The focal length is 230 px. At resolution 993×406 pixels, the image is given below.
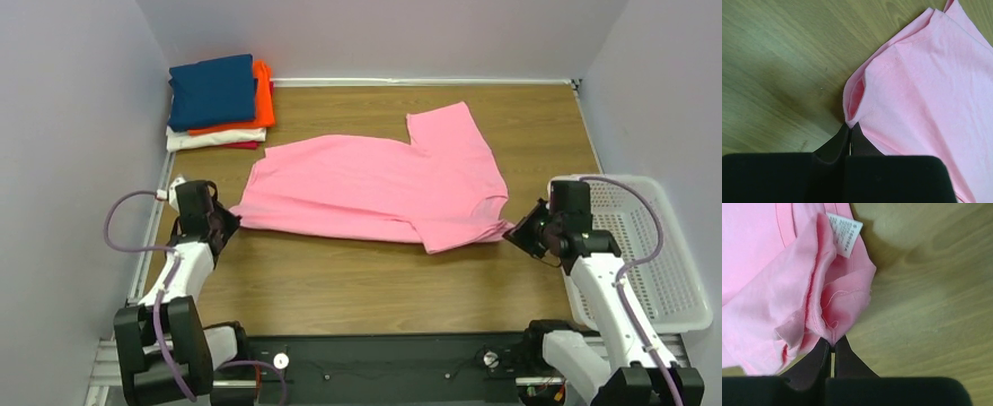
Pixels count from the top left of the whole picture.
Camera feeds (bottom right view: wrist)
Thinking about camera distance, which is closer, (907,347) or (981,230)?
(981,230)

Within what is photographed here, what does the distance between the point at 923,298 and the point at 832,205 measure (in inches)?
4.49

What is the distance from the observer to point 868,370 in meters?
0.084

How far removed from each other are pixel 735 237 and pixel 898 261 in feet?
0.641

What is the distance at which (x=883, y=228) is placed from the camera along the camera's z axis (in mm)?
195

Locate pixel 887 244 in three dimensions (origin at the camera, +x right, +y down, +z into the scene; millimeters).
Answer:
(25, -51, 198)

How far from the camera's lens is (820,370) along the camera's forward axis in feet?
0.275

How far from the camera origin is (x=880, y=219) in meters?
0.193

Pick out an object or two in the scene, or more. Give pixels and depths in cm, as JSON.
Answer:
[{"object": "white neck label", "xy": [844, 233], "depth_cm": 20.3}]

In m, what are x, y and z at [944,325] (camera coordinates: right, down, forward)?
(0.075, 0.018, 0.204)

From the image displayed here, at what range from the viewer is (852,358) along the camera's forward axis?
9.6cm

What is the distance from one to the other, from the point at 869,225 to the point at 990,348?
0.143 metres

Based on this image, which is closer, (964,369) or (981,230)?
(981,230)

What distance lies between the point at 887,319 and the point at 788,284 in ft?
0.326

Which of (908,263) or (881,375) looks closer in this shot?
(908,263)

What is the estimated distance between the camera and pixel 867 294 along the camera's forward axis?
171mm

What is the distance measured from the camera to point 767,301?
0.624ft

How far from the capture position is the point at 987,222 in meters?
0.164
